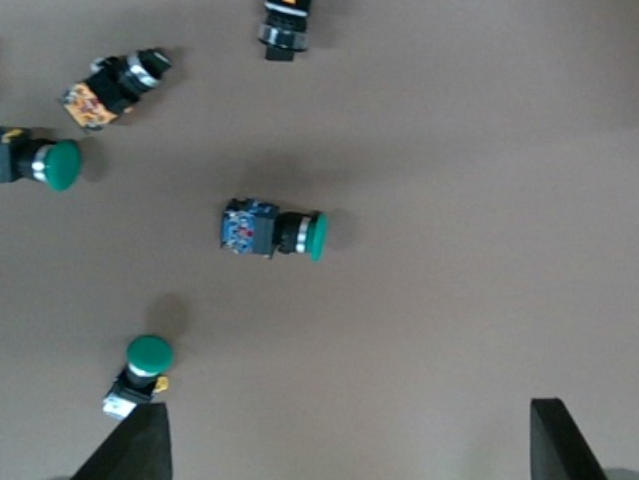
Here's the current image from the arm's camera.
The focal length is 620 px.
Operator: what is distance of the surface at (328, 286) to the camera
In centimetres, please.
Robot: Estimated at 53.3 centimetres.
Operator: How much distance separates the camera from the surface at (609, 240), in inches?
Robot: The camera is 19.1 inches from the surface at (609, 240).
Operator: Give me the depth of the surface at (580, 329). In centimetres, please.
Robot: Around 52.8 centimetres.
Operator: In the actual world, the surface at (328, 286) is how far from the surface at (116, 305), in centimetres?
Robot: Just about 18.5 centimetres.
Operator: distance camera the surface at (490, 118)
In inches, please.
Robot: I'd estimate 17.7 inches.
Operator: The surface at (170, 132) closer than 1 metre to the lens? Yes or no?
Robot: yes
